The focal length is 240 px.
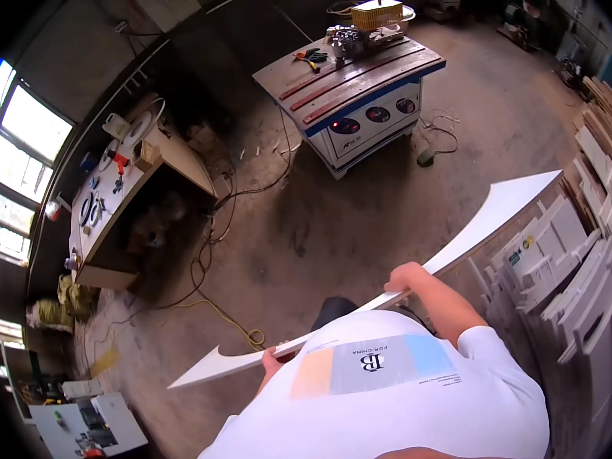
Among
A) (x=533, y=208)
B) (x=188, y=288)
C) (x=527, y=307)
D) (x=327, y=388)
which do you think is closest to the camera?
(x=327, y=388)

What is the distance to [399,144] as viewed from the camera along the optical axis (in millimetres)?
1691

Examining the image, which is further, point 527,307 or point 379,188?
point 379,188

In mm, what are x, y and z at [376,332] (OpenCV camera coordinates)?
(107, 160, 328)

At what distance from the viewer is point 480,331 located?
296 millimetres

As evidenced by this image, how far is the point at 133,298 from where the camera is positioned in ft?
6.38

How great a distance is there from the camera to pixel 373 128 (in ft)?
4.27

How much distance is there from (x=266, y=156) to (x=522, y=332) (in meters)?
2.31

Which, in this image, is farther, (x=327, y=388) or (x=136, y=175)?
(x=136, y=175)

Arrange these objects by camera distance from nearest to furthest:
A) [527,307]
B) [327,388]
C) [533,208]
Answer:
1. [327,388]
2. [527,307]
3. [533,208]

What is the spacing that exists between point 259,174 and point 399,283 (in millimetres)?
1638

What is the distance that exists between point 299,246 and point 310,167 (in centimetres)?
62.0

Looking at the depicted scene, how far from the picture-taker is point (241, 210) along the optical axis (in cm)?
188.9

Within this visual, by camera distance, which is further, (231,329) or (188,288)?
(188,288)

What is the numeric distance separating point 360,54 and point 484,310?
1686mm

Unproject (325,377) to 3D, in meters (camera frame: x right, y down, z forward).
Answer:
(0.022, 0.182, 0.248)

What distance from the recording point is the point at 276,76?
45.72 inches

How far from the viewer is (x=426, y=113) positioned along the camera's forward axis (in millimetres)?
1706

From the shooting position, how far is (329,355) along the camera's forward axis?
0.29m

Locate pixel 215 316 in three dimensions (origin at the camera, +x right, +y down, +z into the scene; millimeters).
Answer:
(-730, 683, 1683)

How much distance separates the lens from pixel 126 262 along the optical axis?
196.3cm

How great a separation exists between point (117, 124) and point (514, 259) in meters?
2.93

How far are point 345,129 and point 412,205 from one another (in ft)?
2.44
